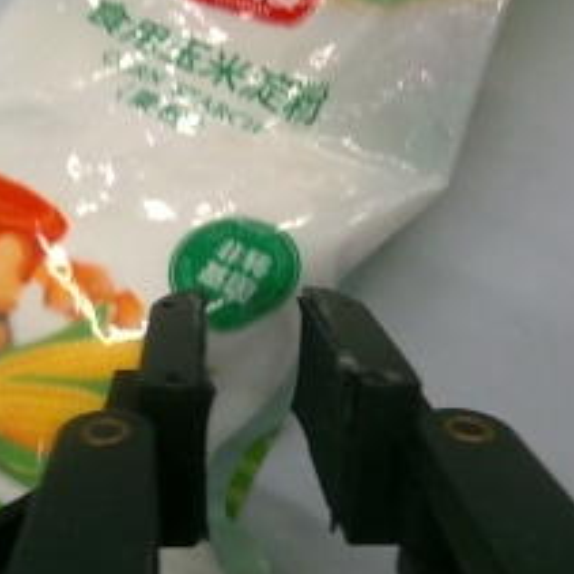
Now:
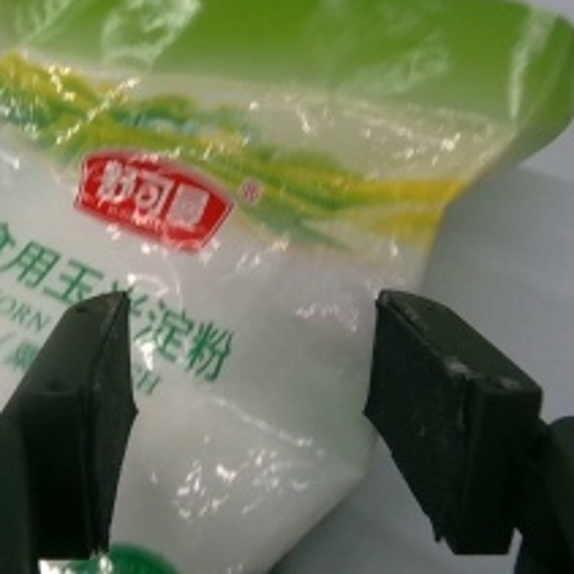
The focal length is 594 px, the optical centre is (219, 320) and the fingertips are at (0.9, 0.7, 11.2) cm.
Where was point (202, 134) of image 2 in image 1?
out of view
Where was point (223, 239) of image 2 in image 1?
[320, 14]
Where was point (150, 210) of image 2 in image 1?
out of view
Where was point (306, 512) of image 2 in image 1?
[396, 208]
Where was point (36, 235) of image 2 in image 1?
[149, 14]
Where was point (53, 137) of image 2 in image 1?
out of view
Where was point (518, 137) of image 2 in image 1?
out of view
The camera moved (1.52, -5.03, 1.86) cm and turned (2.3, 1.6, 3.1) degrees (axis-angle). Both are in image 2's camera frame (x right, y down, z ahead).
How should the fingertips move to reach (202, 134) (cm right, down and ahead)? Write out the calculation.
In image 1: out of view, so can't triangulate
Depth ≈ 14.0 cm
Right of the camera = (x - centre x) × depth / focal length = (202 - 219) × 14.0 / 594 = -0.4 cm
Down from the camera = (y - centre y) × depth / focal length = (134 - 320) × 14.0 / 594 = -4.4 cm
Offset = (right, down, depth) - fingertips = (-0.4, -4.4, 14.0) - (0.9, 0.7, 11.2) = (-1.3, -5.1, 2.8) cm
Would closing now pinch that exact spot? no
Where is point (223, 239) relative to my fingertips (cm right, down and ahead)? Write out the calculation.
In image 1: (320, 14)
Lens distortion: small
Corrected for the turn = (320, 14) rotated by (-2.3, -1.6, -3.1) degrees = (286, 40)
Shift in y = 40 - 239 = -199 px
Pixels from centre = 40 - 320 = -280 px
Depth = (focal length × move down - pixels from centre × move ahead) / shift = (594 × (-5.03) - (-280) × 1.86) / (-199) = (-2987.82 - (-520.8)) / (-199) = -2467.02 / (-199) = 12.4 cm
Right of the camera = (x - centre x) × depth / focal length = (223 - 219) × 12.4 / 594 = 0.1 cm
Down from the camera = (y - centre y) × depth / focal length = (239 - 320) × 12.4 / 594 = -1.7 cm
Offset = (right, down, depth) - fingertips = (0.1, -1.7, 12.4) - (0.9, 0.7, 11.2) = (-0.8, -2.4, 1.2) cm
Would closing now pinch that exact spot? no
